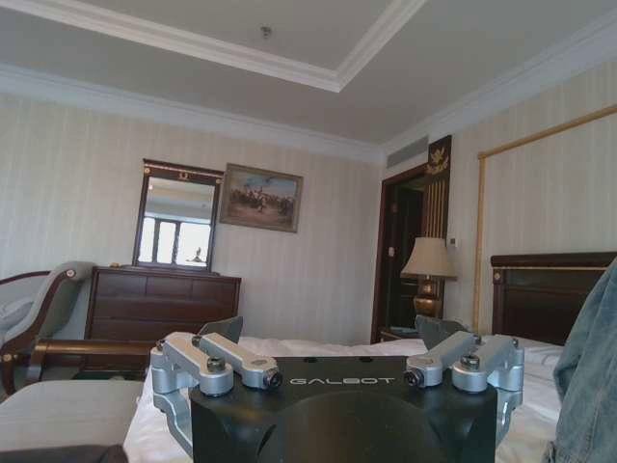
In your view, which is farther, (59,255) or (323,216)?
(323,216)

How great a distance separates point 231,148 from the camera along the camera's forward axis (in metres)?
3.859

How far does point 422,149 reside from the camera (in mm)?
3682

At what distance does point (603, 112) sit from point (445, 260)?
1319mm

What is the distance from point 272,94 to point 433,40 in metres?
1.439

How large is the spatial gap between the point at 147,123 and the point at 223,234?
1.274 metres

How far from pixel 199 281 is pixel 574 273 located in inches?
104.52

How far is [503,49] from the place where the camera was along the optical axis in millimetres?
2484

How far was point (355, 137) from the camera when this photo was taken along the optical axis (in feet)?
13.684

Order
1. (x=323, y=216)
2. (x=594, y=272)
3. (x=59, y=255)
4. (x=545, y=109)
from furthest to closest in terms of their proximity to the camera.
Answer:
1. (x=323, y=216)
2. (x=59, y=255)
3. (x=545, y=109)
4. (x=594, y=272)

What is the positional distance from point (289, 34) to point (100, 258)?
2.496 m

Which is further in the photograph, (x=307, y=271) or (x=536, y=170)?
(x=307, y=271)

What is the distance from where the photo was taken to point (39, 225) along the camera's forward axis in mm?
3273

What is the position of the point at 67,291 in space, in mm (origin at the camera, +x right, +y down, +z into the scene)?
(-1840, 424, 2862)

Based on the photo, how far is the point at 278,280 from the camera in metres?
3.919

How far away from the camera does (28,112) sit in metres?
3.302

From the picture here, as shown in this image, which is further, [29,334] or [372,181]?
[372,181]

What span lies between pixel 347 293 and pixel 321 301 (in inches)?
12.27

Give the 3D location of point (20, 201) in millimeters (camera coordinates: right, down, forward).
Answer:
(-2484, -298, 3243)

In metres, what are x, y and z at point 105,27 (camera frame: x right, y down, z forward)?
(-1.427, -1.456, 2.637)

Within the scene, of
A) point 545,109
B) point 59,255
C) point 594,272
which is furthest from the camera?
point 59,255

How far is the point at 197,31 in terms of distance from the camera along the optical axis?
8.964 ft

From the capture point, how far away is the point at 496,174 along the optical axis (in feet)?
9.070
